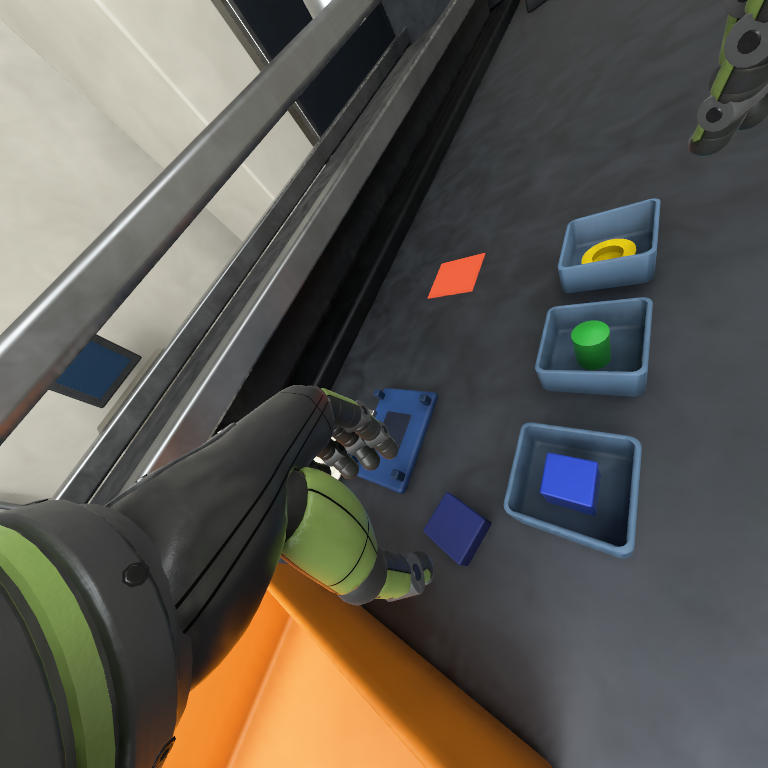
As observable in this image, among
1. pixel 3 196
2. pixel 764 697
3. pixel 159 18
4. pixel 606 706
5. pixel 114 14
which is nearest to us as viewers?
pixel 764 697

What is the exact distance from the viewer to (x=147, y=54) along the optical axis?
1419 mm

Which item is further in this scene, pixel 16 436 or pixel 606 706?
pixel 16 436

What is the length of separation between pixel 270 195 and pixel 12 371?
2110 mm

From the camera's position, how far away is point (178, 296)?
292.5 cm

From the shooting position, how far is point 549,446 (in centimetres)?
26.7

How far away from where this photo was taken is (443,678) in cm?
22.2

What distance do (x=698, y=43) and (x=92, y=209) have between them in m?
3.700

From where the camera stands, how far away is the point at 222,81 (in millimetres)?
1663

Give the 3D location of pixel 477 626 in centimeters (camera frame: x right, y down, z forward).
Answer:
(7.6, 19.8, 23.4)

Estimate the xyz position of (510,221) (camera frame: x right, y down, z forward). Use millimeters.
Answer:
(204, -262, 464)

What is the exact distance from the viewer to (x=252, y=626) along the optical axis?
0.295 metres

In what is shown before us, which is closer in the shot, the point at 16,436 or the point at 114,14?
the point at 114,14

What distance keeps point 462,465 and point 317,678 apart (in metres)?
0.250

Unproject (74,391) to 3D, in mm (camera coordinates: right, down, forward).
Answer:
(-2210, 54, 2054)

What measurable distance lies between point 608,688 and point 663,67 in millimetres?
775

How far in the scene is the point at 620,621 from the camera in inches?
7.59

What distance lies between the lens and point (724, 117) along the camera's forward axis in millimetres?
118

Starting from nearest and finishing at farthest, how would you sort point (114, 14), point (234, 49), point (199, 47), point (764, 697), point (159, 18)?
point (764, 697), point (114, 14), point (159, 18), point (199, 47), point (234, 49)

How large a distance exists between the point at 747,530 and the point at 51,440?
3678 millimetres

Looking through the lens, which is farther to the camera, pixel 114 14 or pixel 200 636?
pixel 114 14

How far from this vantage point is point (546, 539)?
237 mm

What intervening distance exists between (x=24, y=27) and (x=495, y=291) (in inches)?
114.94
